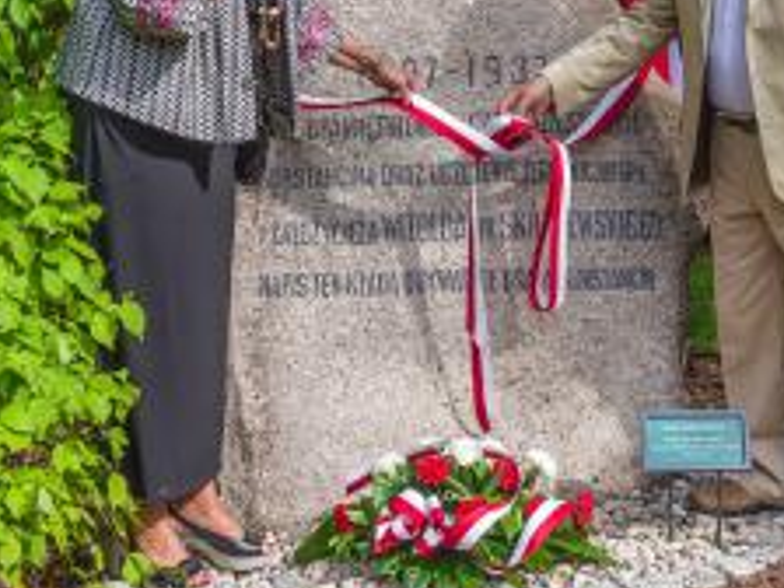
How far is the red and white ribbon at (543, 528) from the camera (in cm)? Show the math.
Opposite edges: (565, 500), (508, 565)
Real span ≈ 20.7 cm
Span in pixels = √((565 - 508)² + (565 - 500)²) = 86 px
Focal length ≈ 1950 px
Depth = focal length · real span / span in pixels = 1950 · 20.7 / 86 = 469.4 cm
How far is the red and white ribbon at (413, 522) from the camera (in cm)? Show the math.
Opposite edges: (376, 520), (446, 520)
Real span ≈ 16.6 cm
Span in pixels = 446 - 376 = 70 px
Depth = focal length · real span / span in pixels = 1950 · 16.6 / 70 = 462.4 cm
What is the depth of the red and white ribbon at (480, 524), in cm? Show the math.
Opposite edges: (499, 498), (450, 550)
Real span ≈ 16.8 cm
Span in pixels = √((499 - 450)² + (550 - 498)²) = 71 px
Depth = focal length · real span / span in pixels = 1950 · 16.8 / 71 = 461.4 cm
